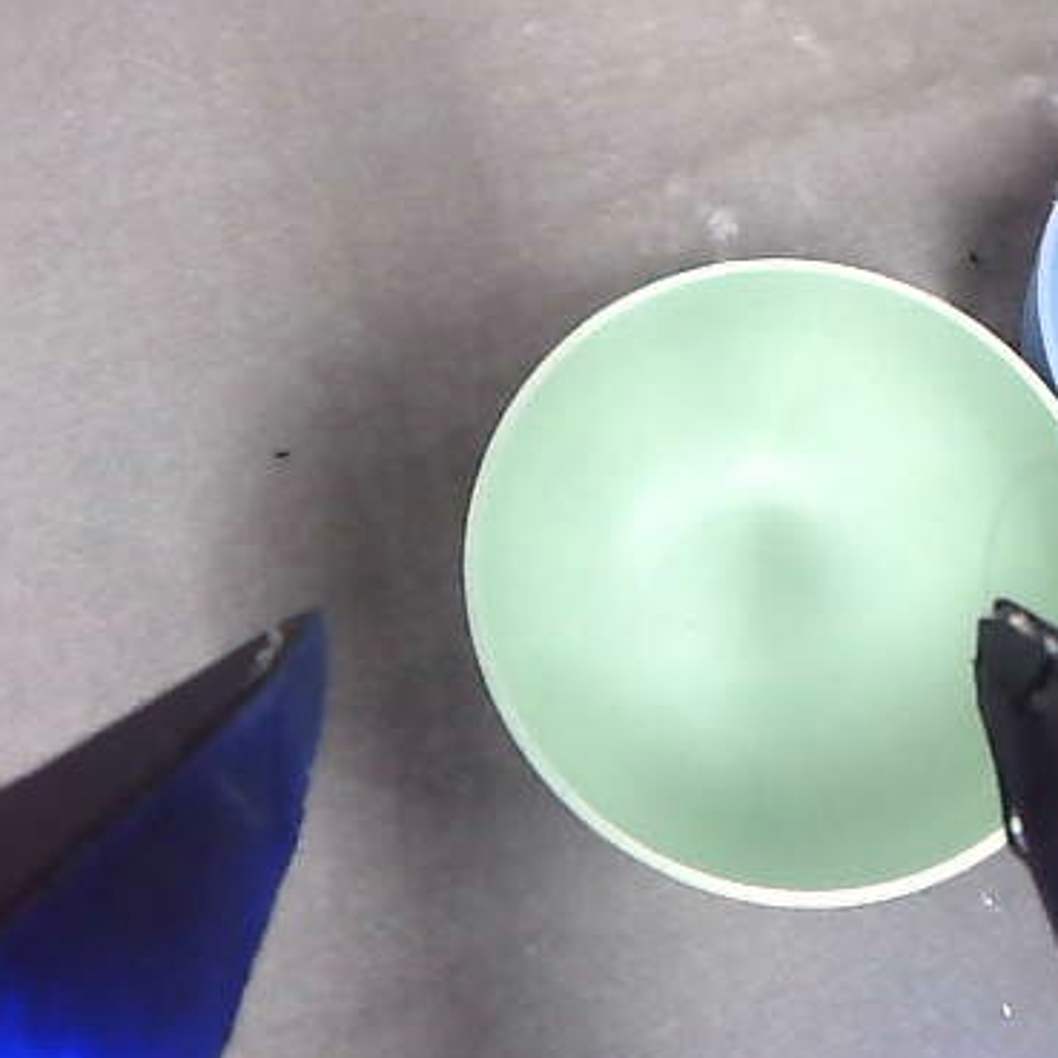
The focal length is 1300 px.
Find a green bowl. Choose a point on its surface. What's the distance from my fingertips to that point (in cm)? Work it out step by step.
Where the fingertips would meet: at (654, 649), depth ~ 13.3 cm
Green bowl: at (792, 572), depth ~ 36.4 cm
Forward = object depth - fingertip depth = 36.4 - 13.3 = 23.1 cm
Right of the fingertips ~ 3.9 cm
Down from the fingertips ~ 2.5 cm
Distance = sqrt(forward**2 + right**2 + down**2) = sqrt(23.1**2 + 3.9**2 + 2.5**2) = 23.6 cm
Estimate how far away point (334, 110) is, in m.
0.434
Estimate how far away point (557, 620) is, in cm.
32.9
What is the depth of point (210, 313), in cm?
40.3
